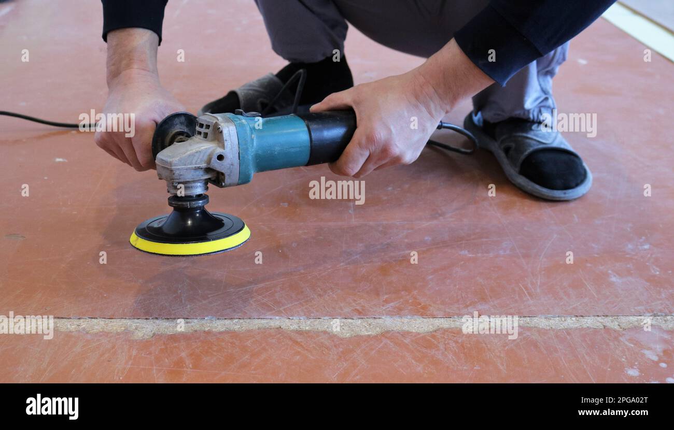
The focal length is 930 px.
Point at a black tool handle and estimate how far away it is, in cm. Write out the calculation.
Position in the image: (329, 134)
Edge pixels: (310, 165), (341, 111)
Size in pixels = √((341 − 310)² + (165 − 111)²) = 62 px
Physical size ≈ 6.4 cm
Depth = focal length × physical size ÷ size in pixels = 930 × 6.4 ÷ 62 = 96.0 cm
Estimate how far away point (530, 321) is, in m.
0.953
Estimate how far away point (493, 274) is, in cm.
103.3
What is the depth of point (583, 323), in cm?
95.1
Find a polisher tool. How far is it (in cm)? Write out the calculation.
Position in the image: (233, 166)
Edge pixels: (130, 239), (462, 129)
Size in pixels = √((462 − 130)² + (239 − 129)²) = 350 px
Physical size ≈ 35.3 cm
Depth = focal length × physical size ÷ size in pixels = 930 × 35.3 ÷ 350 = 93.8 cm
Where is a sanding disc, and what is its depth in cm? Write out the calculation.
Position in the image: (189, 230)
Edge pixels: (131, 234), (247, 228)
Size in pixels = √((247 − 131)² + (234 − 228)²) = 116 px
Physical size ≈ 12.5 cm
Depth = focal length × physical size ÷ size in pixels = 930 × 12.5 ÷ 116 = 100.2 cm
